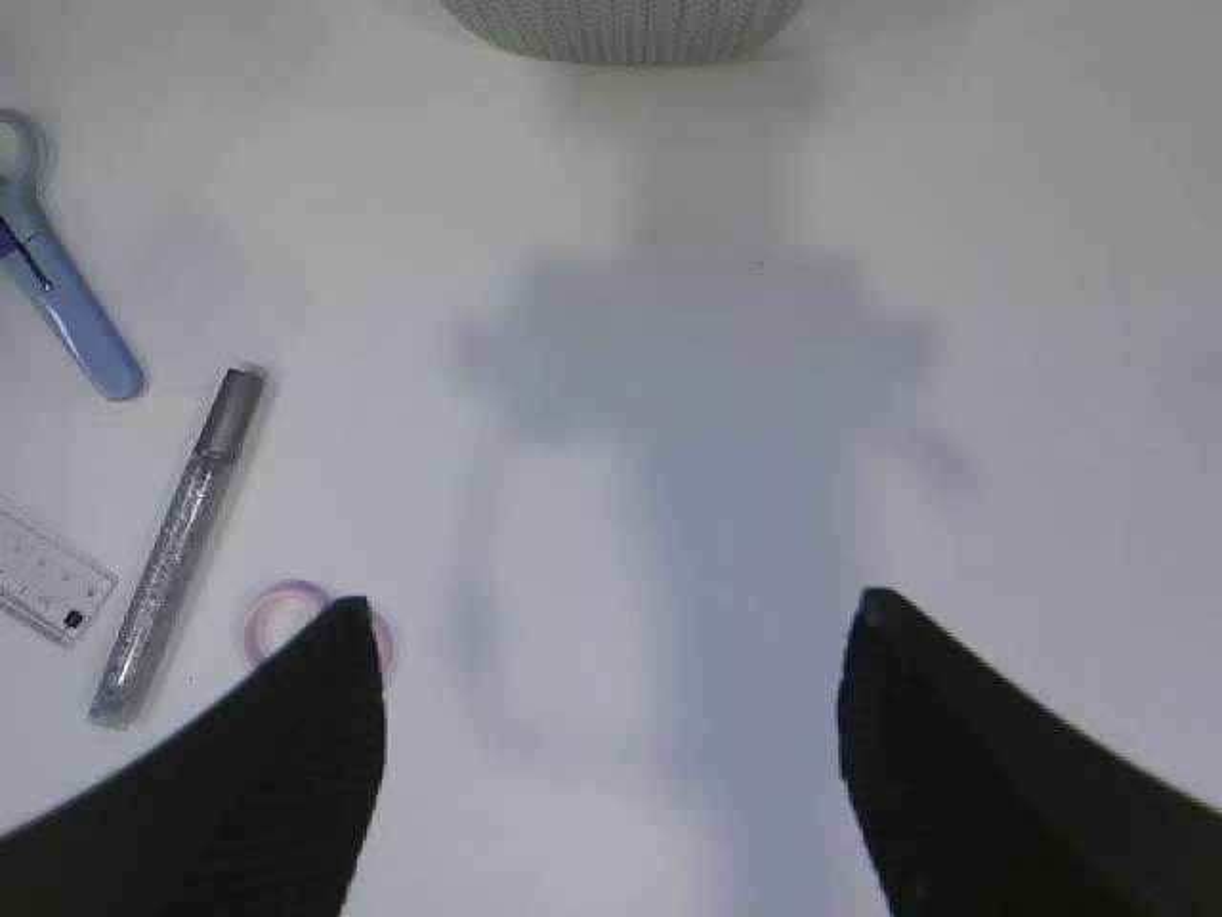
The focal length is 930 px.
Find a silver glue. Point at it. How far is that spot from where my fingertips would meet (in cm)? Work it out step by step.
Where the fingertips would meet: pixel (606, 619), depth ≈ 12.1 cm
Silver glue: pixel (176, 543), depth ≈ 32.8 cm
Ahead = object depth − fingertip depth = 32.8 − 12.1 = 20.7 cm
Right of the fingertips ≈ -15.1 cm
Down from the fingertips ≈ 1.7 cm
Straight-line distance = √(ahead² + right² + down²) = √(20.7² + (-15.1)² + 1.7²) = 25.7 cm
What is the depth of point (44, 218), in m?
0.352
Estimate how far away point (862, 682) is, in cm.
11.0
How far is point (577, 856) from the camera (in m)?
0.324
